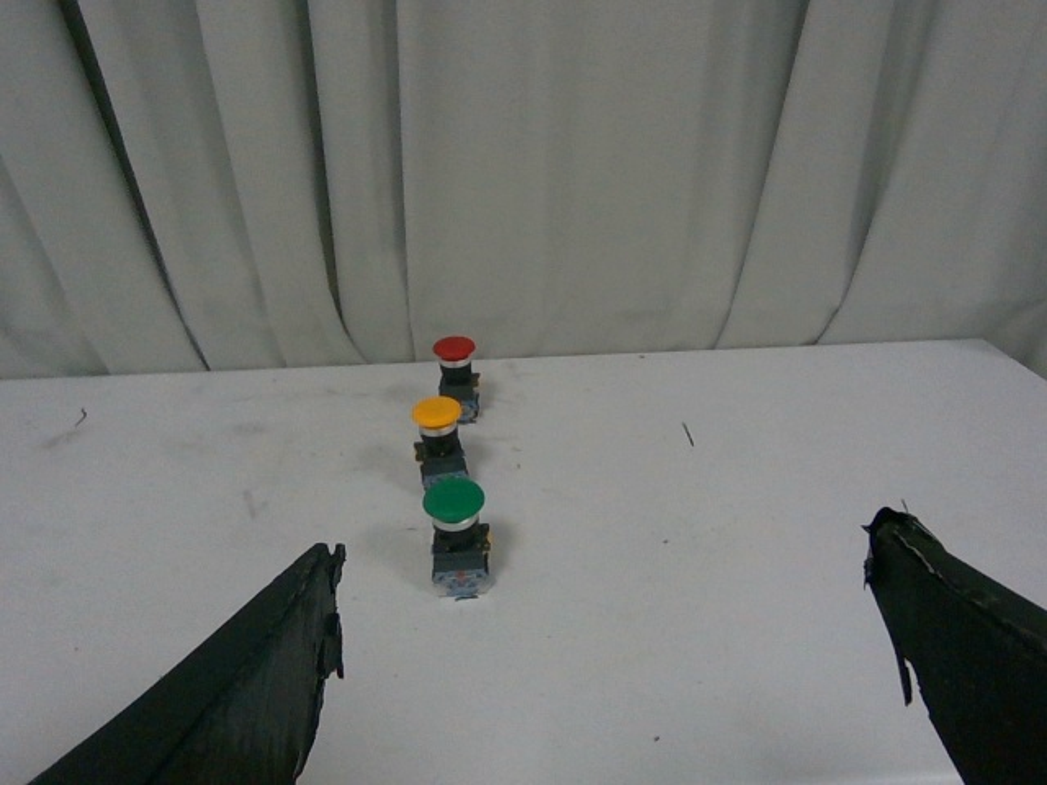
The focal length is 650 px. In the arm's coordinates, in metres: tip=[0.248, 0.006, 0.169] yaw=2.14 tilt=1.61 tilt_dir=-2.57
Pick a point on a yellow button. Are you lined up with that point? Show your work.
Yellow button: at (435, 435)
Where the gripper would land if lowered vertically: below the picture
Gap right in the picture ≈ -0.081 m
Gap up in the picture ≈ 0.343 m
Picture right, in the arm's axes = (cos(yaw), sin(yaw)) = (cos(2.14), sin(2.14)) = (-0.539, 0.842)
Picture up, in the arm's axes = (-sin(yaw), cos(yaw)) = (-0.842, -0.539)
Move = gap right × picture right + gap up × picture up = -0.081 × (-0.539, 0.842) + 0.343 × (-0.842, -0.539) = (-0.245, -0.253) m
Target = tip + move = (0.248, 0.006) + (-0.245, -0.253) = (0.003, -0.247) m
Distance to move = √((-0.245)² + (-0.253)²) = 0.352 m
Lined up (within 0.02 m)? 0.352 ≥ 0.02, so no
